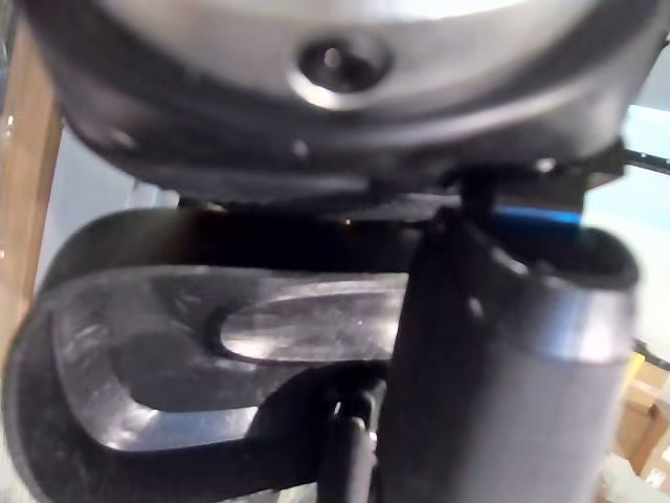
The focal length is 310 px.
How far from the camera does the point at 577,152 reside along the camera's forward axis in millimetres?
53

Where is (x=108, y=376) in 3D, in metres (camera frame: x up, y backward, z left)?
(-0.040, -0.116, 0.089)

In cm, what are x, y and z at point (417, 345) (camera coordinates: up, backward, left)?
(-1.6, -6.4, -1.4)

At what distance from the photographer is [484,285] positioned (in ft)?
0.16

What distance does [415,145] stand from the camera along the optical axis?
5.0 cm

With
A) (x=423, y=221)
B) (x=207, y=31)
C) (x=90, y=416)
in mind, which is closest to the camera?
(x=207, y=31)

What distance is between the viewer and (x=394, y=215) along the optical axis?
78 mm

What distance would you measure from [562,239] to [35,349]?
5.18 inches

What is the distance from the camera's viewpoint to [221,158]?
0.174ft

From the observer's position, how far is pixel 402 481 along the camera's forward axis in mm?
67

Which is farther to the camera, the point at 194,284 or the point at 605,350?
the point at 194,284

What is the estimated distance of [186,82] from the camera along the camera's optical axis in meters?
0.04

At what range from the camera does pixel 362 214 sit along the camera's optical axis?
3.06 inches

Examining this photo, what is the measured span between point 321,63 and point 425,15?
0.048 feet

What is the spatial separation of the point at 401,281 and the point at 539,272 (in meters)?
0.05

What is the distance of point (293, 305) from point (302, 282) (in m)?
0.02

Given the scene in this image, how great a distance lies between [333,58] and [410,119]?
0.55 inches

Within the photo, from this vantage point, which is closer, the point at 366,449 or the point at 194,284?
the point at 194,284

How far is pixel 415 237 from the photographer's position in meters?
0.09

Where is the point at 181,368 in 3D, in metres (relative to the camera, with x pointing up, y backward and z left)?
(-0.040, -0.124, 0.066)

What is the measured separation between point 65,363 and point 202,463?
7.2 cm

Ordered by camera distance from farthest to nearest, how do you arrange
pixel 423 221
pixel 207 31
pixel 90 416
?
pixel 90 416, pixel 423 221, pixel 207 31

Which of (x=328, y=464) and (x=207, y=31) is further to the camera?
(x=328, y=464)
